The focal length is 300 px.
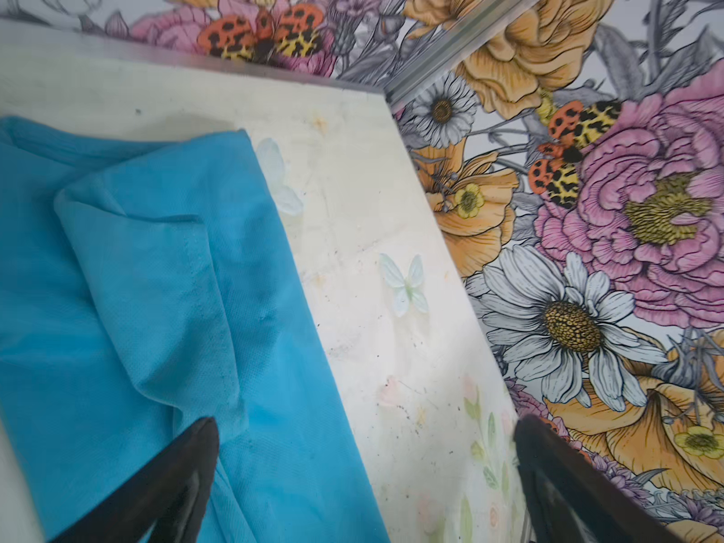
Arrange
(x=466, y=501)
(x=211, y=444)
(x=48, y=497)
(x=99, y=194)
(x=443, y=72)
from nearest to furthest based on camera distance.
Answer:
(x=211, y=444), (x=48, y=497), (x=99, y=194), (x=466, y=501), (x=443, y=72)

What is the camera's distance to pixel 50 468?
0.164 m

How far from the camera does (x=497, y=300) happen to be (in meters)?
0.629

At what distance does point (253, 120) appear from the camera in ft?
1.033

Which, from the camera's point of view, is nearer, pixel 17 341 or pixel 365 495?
pixel 17 341

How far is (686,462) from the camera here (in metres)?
0.529

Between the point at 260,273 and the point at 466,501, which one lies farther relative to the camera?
the point at 466,501

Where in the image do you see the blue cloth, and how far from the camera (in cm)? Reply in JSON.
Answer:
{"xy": [133, 282], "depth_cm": 20.2}

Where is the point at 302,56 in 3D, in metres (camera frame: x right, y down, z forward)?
(-0.076, -0.263, 0.390)

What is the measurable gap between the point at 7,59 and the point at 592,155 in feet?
2.116

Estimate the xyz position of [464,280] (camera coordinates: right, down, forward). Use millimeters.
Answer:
(224, 17, 656)

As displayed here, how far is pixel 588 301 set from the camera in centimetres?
53.4

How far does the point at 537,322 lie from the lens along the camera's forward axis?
0.597 m

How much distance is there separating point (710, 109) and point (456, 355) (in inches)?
17.90

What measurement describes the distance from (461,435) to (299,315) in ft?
1.022

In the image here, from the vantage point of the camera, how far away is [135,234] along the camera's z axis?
8.21 inches

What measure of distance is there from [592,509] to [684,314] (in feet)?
1.986

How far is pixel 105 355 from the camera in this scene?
0.190 metres
